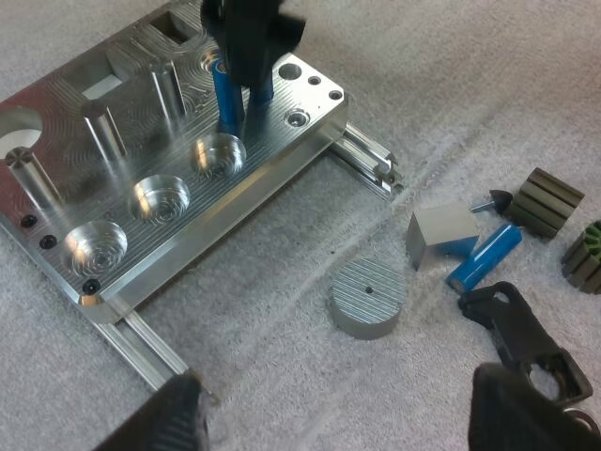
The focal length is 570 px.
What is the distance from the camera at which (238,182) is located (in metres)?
0.394

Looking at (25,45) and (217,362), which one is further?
(25,45)

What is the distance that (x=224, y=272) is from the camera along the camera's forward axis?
421mm

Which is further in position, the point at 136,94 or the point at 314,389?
the point at 136,94

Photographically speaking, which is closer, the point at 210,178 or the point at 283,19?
the point at 283,19

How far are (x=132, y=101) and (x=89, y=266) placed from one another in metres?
0.139

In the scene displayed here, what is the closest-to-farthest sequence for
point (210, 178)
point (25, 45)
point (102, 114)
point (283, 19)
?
point (283, 19), point (102, 114), point (210, 178), point (25, 45)

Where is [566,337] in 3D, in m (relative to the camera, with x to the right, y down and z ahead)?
(0.176, 0.071, 0.400)

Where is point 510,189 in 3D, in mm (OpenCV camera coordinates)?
(160, -38, 465)

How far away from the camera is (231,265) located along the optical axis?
16.72 inches

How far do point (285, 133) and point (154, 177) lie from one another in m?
0.097

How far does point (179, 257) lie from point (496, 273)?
0.229 m

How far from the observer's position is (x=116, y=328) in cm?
37.4

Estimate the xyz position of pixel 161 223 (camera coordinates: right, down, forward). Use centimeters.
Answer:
(-10.0, -0.9, 37.7)

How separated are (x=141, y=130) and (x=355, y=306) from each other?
0.199 m

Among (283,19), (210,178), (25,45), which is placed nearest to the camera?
(283,19)

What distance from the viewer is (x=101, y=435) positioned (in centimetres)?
36.2

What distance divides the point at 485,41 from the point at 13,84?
43.7 cm

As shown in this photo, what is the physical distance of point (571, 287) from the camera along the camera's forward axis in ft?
1.381

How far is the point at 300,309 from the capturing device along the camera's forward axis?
0.407 m

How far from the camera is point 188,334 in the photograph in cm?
39.7

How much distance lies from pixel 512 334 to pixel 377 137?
199 mm

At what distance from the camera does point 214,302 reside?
409 millimetres
